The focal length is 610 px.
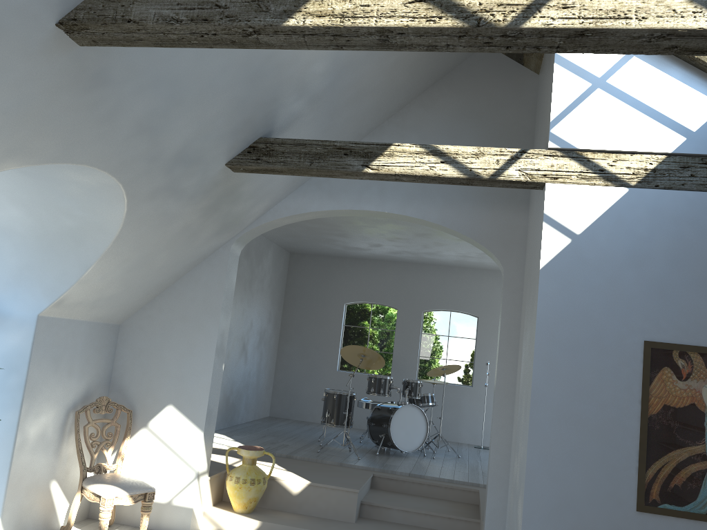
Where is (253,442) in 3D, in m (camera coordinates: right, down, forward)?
(-1.29, 2.28, 7.85)

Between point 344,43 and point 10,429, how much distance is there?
4.02 metres

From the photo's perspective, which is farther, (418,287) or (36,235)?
(418,287)

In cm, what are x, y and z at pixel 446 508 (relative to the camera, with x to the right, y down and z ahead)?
(96, 252, 634)

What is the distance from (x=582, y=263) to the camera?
4054mm

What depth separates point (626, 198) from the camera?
4.07 metres

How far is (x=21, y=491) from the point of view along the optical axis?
481 centimetres

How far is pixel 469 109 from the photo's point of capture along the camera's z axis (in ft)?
18.6

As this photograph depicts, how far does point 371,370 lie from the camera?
35.1 ft

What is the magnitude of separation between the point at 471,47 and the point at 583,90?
206cm

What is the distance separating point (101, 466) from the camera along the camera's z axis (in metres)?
5.42

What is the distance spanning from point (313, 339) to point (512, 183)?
708 cm

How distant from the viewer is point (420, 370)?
1056 cm

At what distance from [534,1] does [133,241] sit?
3.52 meters

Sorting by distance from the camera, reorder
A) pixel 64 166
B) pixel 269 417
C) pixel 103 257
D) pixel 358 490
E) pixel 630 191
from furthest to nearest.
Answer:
pixel 269 417 → pixel 358 490 → pixel 103 257 → pixel 630 191 → pixel 64 166

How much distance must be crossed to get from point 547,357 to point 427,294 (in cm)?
664

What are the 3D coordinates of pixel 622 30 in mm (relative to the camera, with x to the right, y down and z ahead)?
(999, -873, 2274)

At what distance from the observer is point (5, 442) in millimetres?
4710

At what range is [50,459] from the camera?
5.11 metres

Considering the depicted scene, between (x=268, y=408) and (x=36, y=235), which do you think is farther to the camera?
(x=268, y=408)

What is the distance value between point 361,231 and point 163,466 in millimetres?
4081

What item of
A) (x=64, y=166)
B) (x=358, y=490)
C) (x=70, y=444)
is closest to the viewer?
(x=64, y=166)
